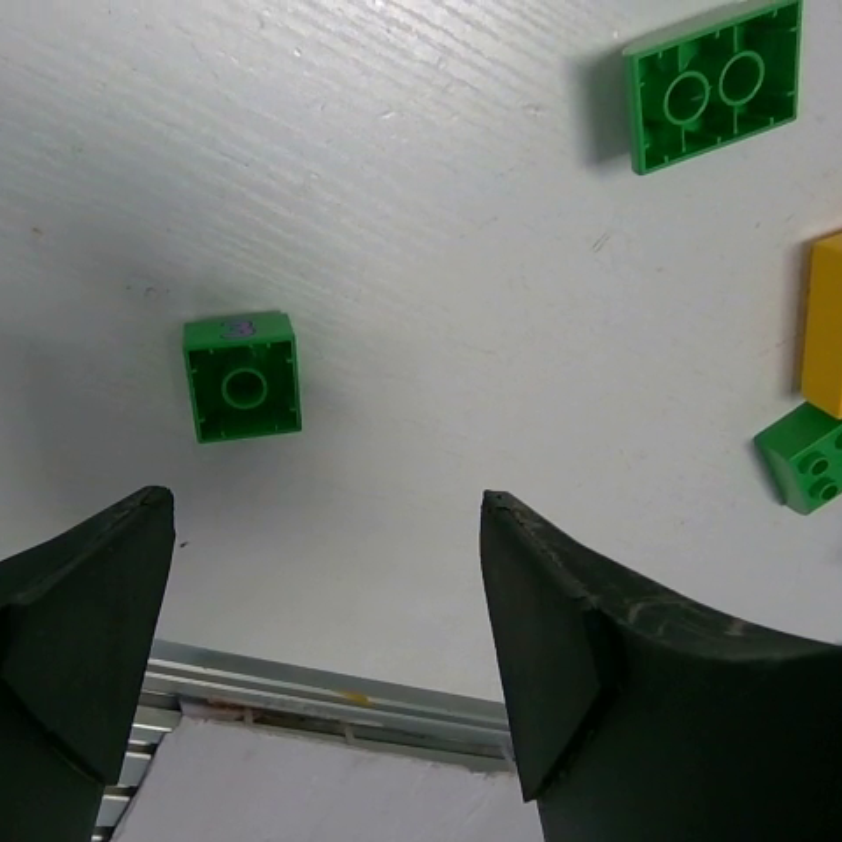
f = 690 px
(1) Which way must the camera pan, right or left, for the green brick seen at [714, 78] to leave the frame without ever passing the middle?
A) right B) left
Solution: B) left
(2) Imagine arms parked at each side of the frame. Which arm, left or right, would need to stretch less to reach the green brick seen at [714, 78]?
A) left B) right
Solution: B) right
